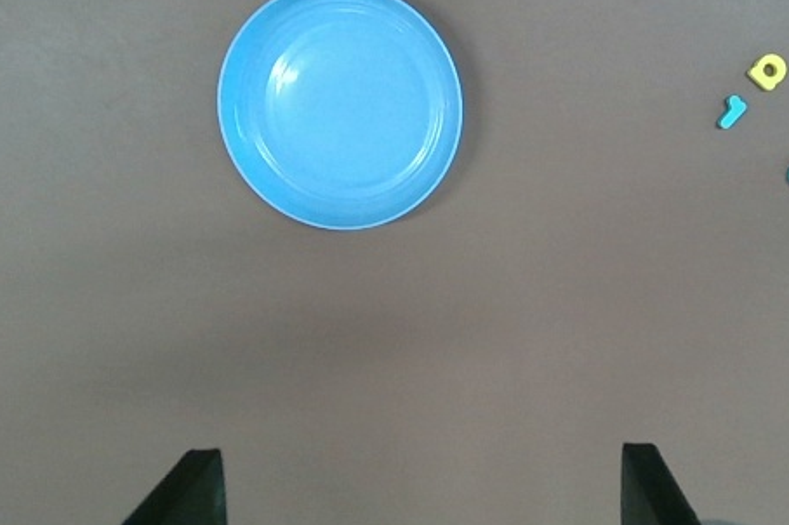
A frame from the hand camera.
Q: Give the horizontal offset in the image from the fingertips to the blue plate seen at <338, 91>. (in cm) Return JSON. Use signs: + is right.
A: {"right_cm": -9.8}
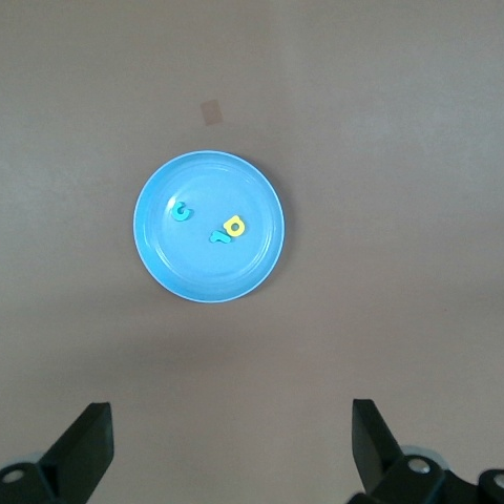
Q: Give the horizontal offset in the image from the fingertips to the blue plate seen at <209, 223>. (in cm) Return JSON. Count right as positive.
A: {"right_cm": -5.9}
